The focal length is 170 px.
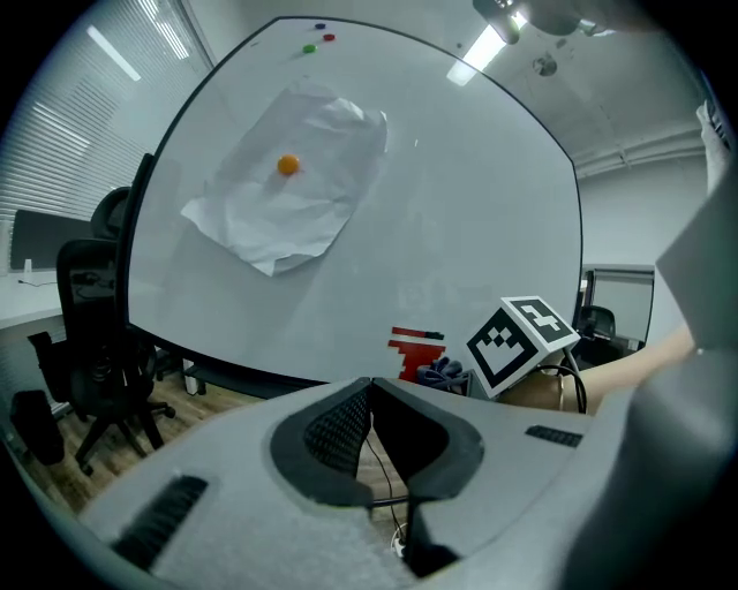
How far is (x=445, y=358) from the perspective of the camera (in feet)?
0.85

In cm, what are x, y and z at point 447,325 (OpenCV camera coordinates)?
(13.1, 4.9, 27.5)

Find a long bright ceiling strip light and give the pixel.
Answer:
[484,47]

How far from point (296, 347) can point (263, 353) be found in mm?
51

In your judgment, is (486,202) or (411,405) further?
(486,202)

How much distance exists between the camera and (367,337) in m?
0.25

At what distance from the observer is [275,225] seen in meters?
0.20

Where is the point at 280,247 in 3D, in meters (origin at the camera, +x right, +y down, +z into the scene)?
(-0.111, -0.062, 0.199)

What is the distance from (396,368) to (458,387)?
10.5 centimetres

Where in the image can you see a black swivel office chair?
(97,346)

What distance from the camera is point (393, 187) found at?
0.23 m

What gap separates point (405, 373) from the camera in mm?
268

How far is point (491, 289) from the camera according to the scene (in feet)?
0.94

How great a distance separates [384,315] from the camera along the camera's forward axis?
0.25m

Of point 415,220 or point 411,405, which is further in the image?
point 415,220

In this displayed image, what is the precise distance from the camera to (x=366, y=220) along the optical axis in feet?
0.74

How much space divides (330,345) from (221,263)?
0.19 metres

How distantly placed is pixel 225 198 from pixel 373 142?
0.22 meters

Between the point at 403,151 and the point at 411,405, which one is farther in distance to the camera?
the point at 403,151
